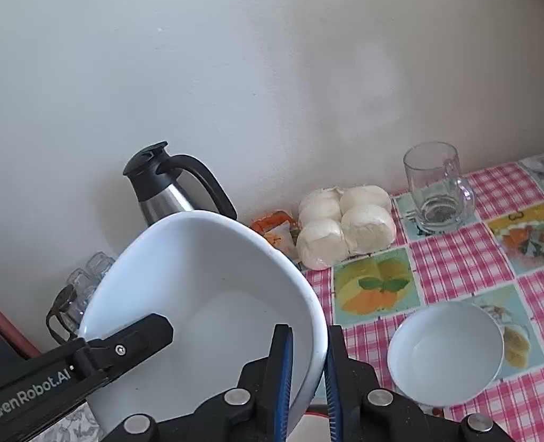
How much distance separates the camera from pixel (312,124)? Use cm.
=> 55.3 centimeters
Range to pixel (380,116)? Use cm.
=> 52.7 centimeters
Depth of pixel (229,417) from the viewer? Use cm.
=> 6.8 centimeters
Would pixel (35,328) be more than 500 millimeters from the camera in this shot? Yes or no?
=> yes
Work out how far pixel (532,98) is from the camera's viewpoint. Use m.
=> 0.434 meters
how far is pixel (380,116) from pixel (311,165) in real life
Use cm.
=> 15.6 centimeters
